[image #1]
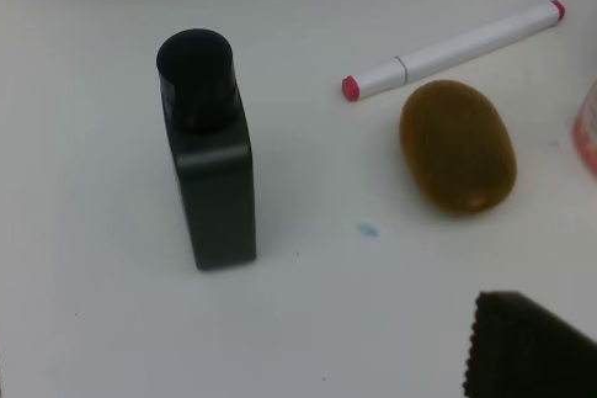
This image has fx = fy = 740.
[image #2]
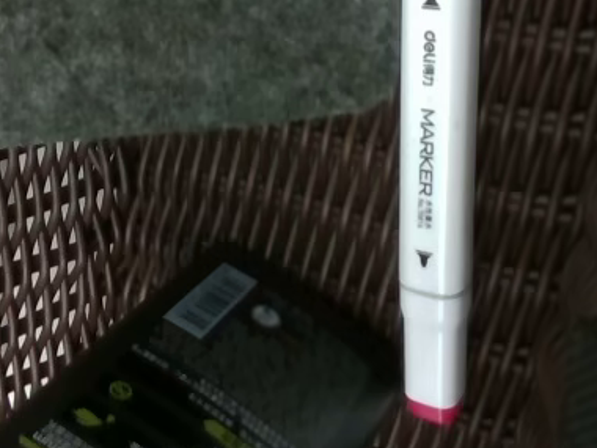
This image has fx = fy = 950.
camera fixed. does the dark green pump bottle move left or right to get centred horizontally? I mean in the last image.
right
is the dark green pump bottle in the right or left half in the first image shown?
left
